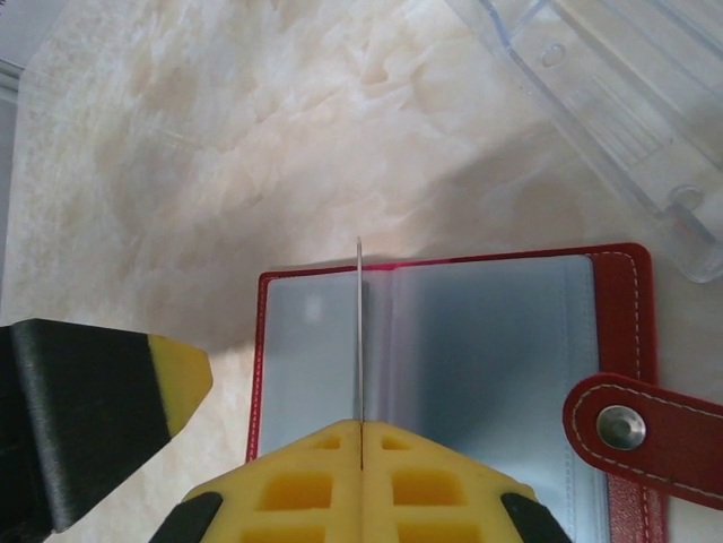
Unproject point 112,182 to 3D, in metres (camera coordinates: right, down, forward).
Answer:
(-0.201, -0.075, 0.356)

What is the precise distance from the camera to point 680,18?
0.121 m

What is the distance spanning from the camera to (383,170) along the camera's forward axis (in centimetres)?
18.1

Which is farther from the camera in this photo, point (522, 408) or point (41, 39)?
point (41, 39)

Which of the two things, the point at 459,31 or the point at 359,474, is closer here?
the point at 359,474

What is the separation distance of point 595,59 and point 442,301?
0.088m

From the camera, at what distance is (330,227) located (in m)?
0.195

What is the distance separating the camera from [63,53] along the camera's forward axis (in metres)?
0.485

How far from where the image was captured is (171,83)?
12.24 inches

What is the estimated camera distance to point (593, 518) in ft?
0.386

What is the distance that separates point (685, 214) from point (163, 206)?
0.284 m

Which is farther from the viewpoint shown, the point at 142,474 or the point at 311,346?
the point at 142,474

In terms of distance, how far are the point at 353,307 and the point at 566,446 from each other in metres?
0.086

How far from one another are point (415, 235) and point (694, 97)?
0.298 ft

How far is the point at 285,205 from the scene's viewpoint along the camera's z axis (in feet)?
0.711

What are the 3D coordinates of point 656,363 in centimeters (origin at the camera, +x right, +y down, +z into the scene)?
(7.6, 2.2, 11.3)

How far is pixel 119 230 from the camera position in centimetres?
33.7

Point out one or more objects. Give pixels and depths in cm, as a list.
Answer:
- thin card [359,328]: 16.6 cm
